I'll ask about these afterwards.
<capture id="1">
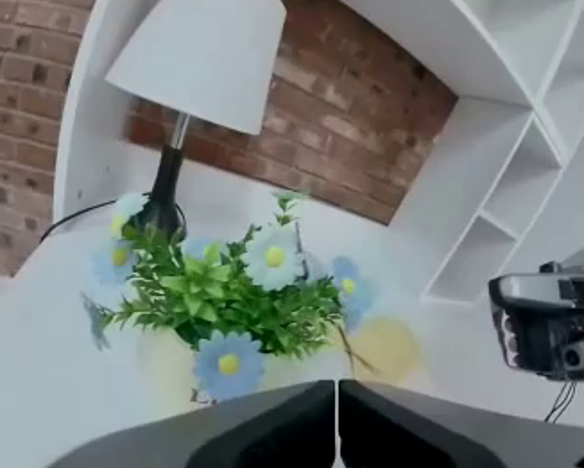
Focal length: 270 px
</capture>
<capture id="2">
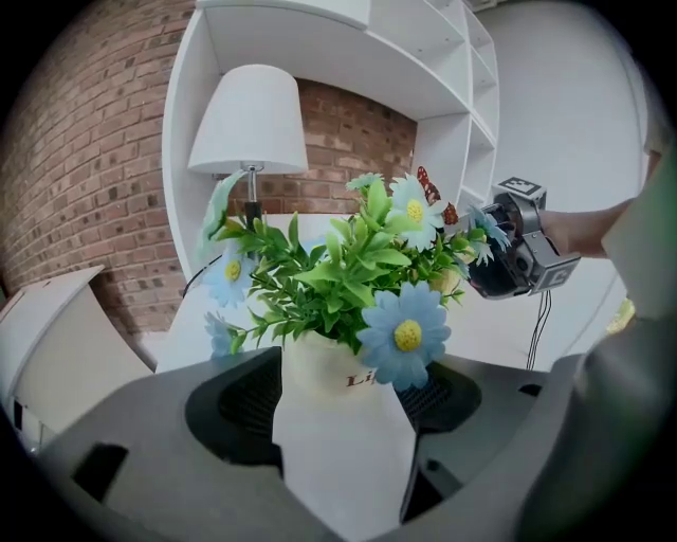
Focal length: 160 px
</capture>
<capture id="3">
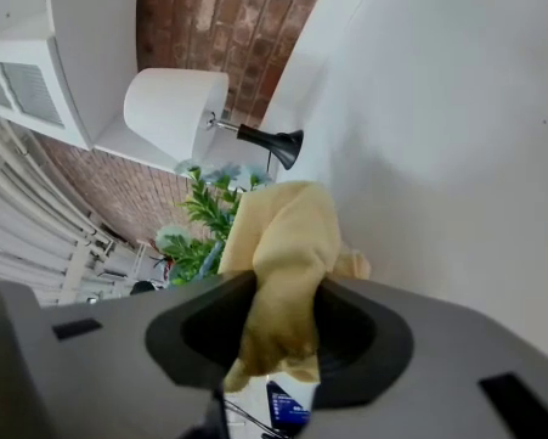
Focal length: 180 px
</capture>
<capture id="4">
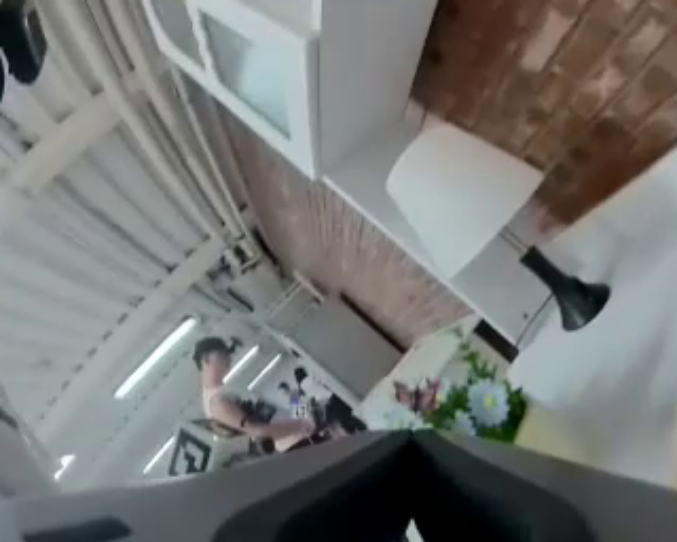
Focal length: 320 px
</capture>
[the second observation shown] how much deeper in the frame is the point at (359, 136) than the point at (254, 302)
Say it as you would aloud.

ten inches

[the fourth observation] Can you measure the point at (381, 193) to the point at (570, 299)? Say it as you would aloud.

fifteen inches

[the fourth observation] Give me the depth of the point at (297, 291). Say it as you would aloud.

one hundred twenty-nine inches

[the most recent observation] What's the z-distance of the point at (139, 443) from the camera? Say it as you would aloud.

one hundred sixty-six inches

